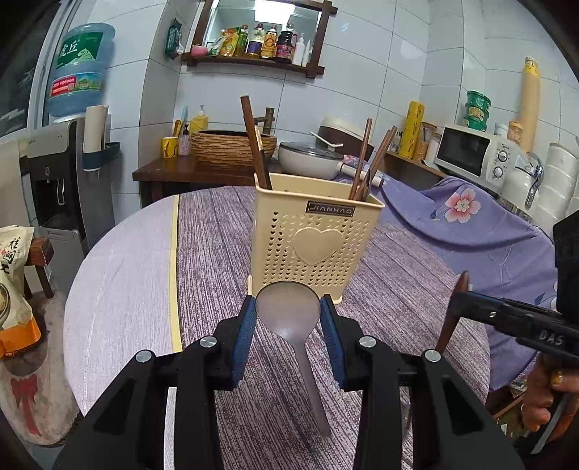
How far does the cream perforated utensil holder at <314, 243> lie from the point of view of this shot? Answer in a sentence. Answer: The cream perforated utensil holder at <314, 243> has a depth from the camera of 24.0 cm.
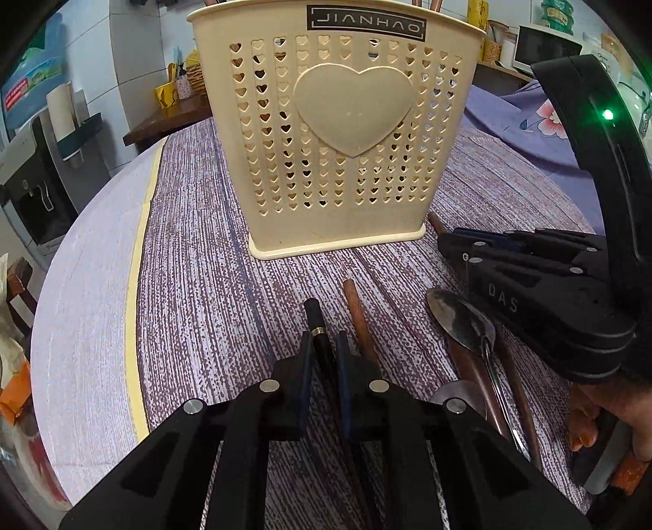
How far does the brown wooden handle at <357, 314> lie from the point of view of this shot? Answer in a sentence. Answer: The brown wooden handle at <357, 314> has a depth from the camera of 13.9 cm.
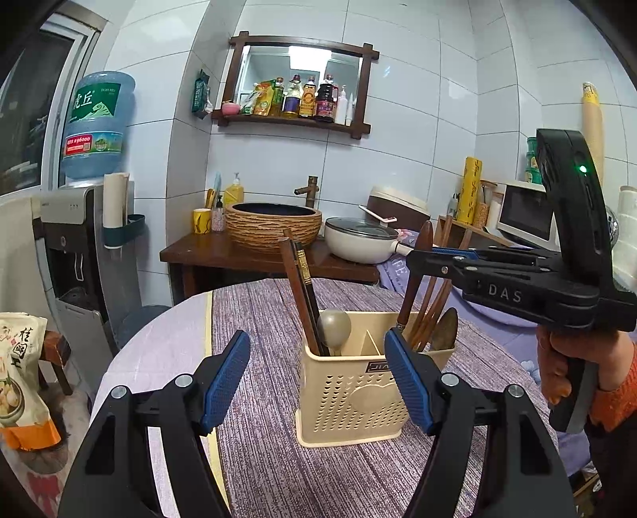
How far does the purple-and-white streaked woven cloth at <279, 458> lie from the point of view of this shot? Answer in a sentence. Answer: The purple-and-white streaked woven cloth at <279, 458> has a depth from the camera of 21.0 cm.
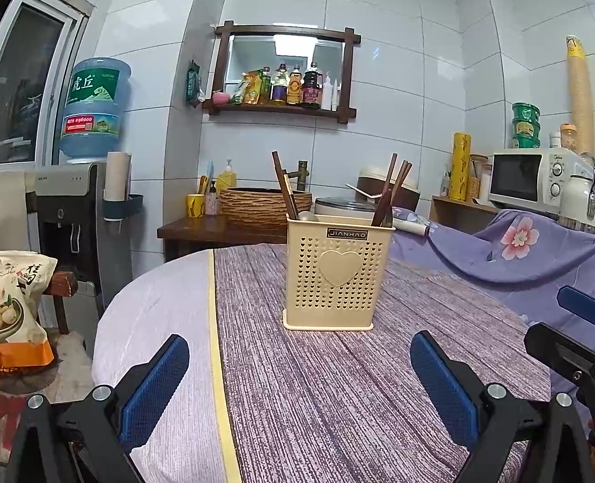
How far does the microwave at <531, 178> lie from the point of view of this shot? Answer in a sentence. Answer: The microwave at <531, 178> has a depth from the camera of 76.3 cm.
